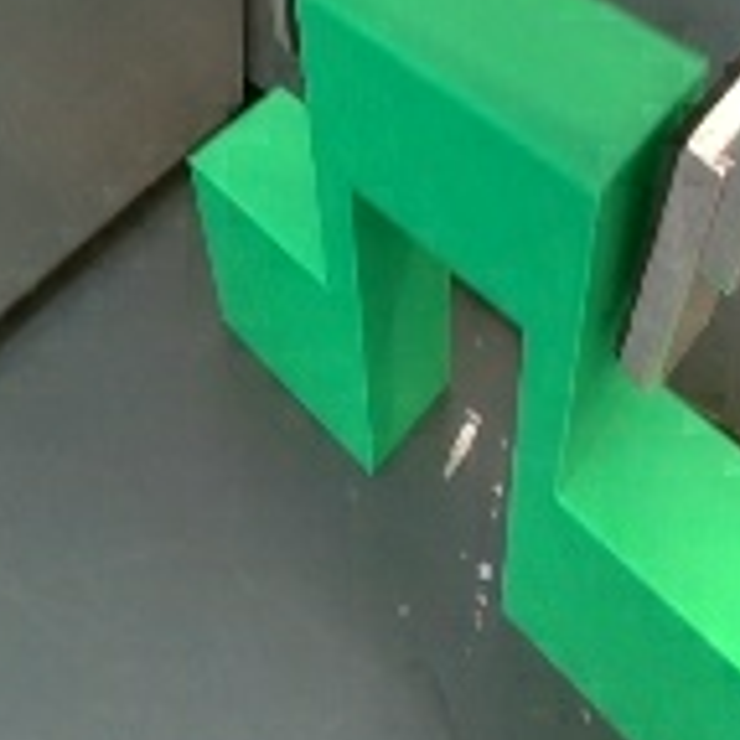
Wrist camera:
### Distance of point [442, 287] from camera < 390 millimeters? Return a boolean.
True

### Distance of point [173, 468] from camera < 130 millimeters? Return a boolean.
False

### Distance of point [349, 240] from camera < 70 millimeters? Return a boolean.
False

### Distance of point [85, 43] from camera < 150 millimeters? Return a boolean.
False

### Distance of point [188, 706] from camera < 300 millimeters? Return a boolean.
True

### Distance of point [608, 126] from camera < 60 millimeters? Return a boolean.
False

